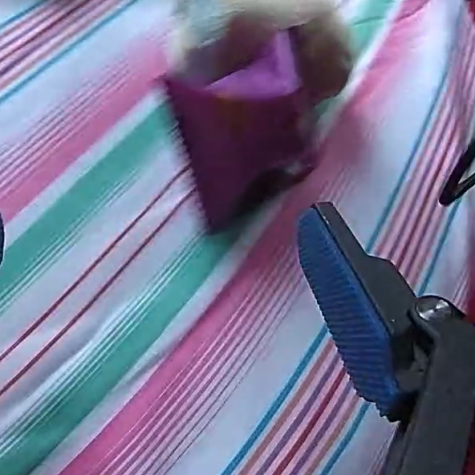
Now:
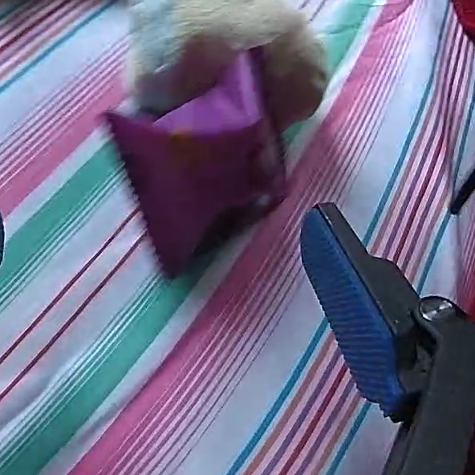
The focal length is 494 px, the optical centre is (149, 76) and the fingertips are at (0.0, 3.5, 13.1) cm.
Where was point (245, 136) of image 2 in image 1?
[283, 104]
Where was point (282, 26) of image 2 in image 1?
[315, 10]
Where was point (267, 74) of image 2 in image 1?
[301, 52]
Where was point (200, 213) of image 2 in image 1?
[242, 173]
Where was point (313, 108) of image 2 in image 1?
[340, 88]
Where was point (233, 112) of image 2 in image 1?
[273, 82]
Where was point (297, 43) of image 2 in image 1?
[327, 27]
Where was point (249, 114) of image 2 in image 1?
[287, 84]
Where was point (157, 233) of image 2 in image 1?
[205, 189]
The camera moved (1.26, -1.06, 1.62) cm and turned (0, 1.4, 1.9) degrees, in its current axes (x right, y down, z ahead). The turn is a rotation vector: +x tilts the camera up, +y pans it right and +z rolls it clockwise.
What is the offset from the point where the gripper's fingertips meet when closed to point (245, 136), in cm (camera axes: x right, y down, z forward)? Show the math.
In image 1: (283, 104)
Lens distortion: small
With the camera's turn undone = (283, 104) rotated by (0, -1.4, -1.9) degrees = (271, 100)
Shift in y = 100 − 136 = -36 px
Pixels from centre = 100 − 76 = 24 px
Depth = (focal length × move down − pixels from centre × move ahead) / shift = (494 × (-1.06) − 24 × 1.62) / (-36) = (-523.64 − 38.88) / (-36) = -562.52 / (-36) = 15.6 cm
Right of the camera = (x − centre x) × depth / focal length = (245 − 149) × 15.6 / 494 = 3.0 cm
Down from the camera = (y − centre y) × depth / focal length = (136 − 76) × 15.6 / 494 = 1.9 cm
From the fingertips = (right, down, depth) − fingertips = (3.0, 1.9, 15.6) − (0.0, 3.5, 13.1) = (3.0, -1.6, 2.5) cm
Would the fingertips close on that exact spot? no
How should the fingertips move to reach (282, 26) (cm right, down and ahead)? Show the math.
In image 1: (315, 10)
Lens distortion: too large to triangulate
Estimated depth ≈ 17.7 cm
Right of the camera ≈ 4.9 cm
Down from the camera ≈ -1.9 cm
From the fingertips = (right, down, depth) − fingertips = (4.9, -1.9, 17.7) − (0.0, 3.5, 13.1) = (4.9, -5.4, 4.6) cm
Would the fingertips close on that exact spot? no
